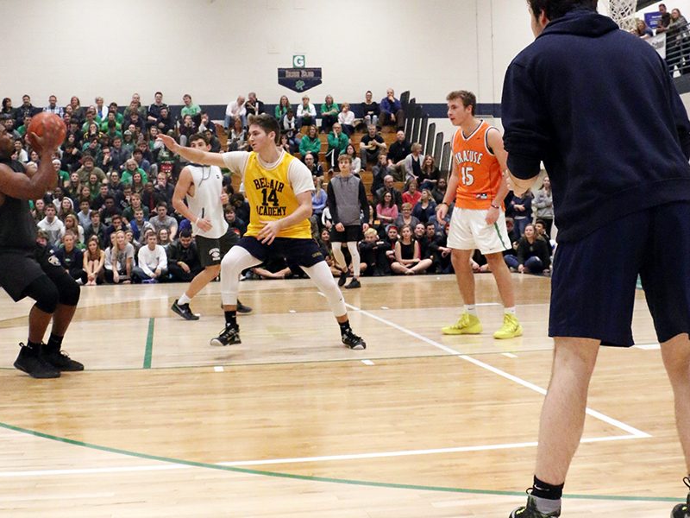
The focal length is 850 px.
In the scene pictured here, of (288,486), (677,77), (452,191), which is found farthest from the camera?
(677,77)

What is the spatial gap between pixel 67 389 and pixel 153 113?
58.0 feet

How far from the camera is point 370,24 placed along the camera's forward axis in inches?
982

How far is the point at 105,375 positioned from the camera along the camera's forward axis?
20.6 feet

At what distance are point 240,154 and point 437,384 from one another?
294 centimetres

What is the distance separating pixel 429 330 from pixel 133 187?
12173 millimetres

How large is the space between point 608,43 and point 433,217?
14787 mm

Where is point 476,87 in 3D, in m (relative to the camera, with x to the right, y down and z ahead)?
(3.90, -5.08, 25.16)

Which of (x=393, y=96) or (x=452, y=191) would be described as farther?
(x=393, y=96)

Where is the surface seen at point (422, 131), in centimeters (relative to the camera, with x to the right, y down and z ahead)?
(210, -345, 2304)

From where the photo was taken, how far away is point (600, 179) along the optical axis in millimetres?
2686

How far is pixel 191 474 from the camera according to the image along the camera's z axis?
371 cm

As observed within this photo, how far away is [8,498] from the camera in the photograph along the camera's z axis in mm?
3421

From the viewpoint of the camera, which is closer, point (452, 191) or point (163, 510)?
point (163, 510)

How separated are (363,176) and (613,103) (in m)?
19.4

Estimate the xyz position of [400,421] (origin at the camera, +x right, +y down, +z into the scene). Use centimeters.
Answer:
(31, 90, 468)

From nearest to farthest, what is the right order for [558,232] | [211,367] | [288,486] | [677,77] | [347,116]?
[558,232], [288,486], [211,367], [677,77], [347,116]

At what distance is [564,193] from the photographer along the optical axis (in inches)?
112

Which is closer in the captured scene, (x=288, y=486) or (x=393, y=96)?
(x=288, y=486)

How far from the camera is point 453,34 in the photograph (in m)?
25.2

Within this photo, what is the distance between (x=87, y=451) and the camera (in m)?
4.14

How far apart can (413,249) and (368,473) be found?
13.2 metres

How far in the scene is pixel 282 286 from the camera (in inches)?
560
